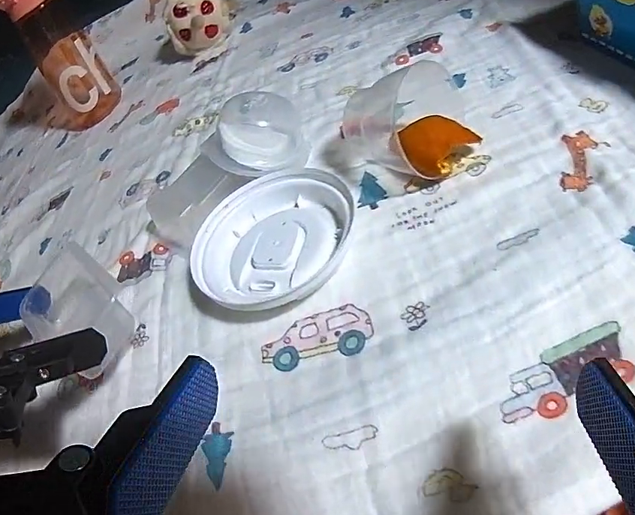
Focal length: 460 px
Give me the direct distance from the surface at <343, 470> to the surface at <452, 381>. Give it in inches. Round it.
2
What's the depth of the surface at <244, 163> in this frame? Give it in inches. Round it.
11
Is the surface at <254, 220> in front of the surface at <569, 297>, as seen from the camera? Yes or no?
No.
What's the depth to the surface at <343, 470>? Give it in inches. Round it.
7
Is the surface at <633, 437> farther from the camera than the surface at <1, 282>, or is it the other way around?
surface at <1, 282>
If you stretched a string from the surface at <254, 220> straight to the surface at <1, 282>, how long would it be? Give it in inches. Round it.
11
